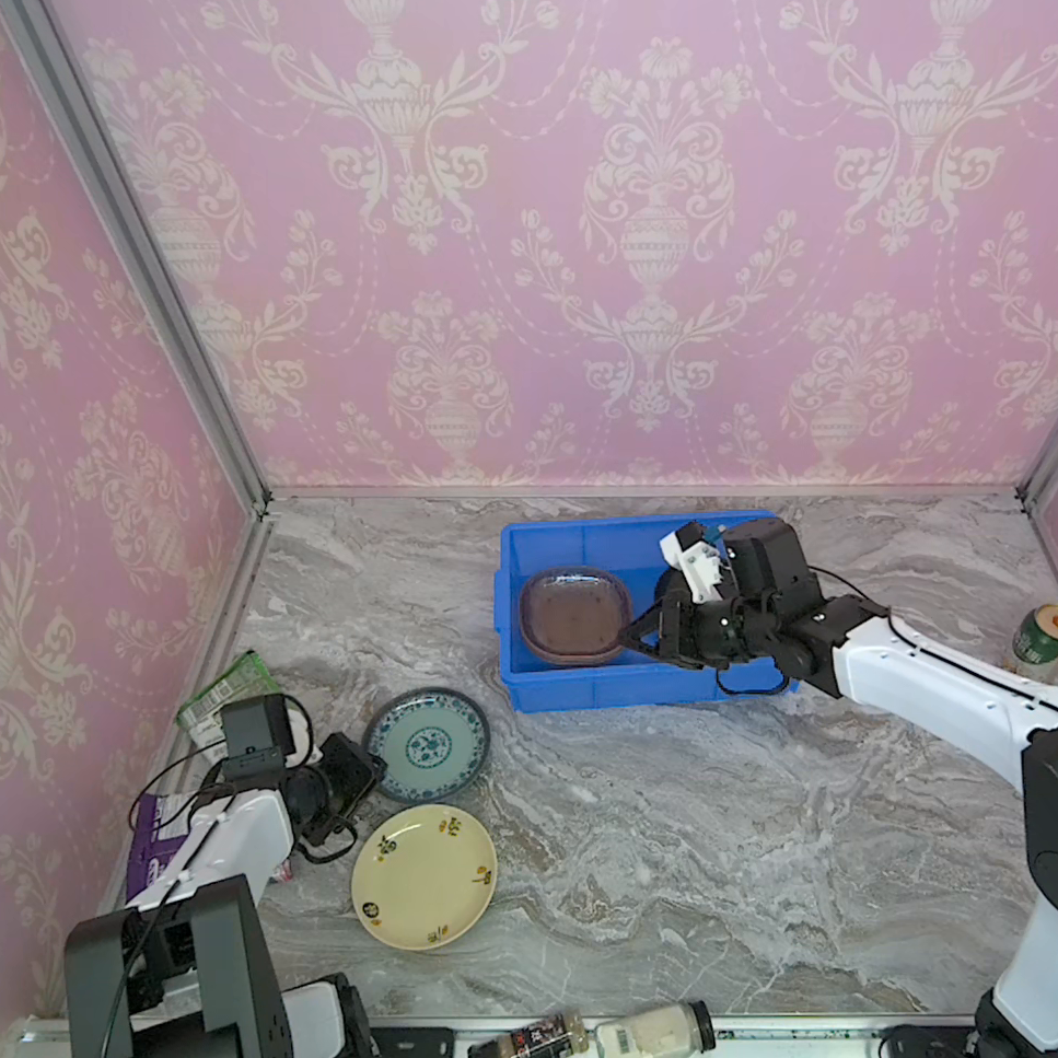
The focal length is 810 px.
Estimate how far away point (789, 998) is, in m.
0.80
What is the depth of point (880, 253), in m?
0.97
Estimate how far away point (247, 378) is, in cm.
112.3
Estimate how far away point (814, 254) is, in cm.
96.9
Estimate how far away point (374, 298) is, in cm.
102.0
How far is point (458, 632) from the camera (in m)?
1.07
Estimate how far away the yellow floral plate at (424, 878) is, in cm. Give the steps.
Endpoints: (351, 878), (497, 878)
Physical size ≈ 15.4 cm
Apparent size = 497 - 351 = 146 px
Depth = focal length × physical size / apparent size = 810 × 15.4 / 146 = 85.4 cm
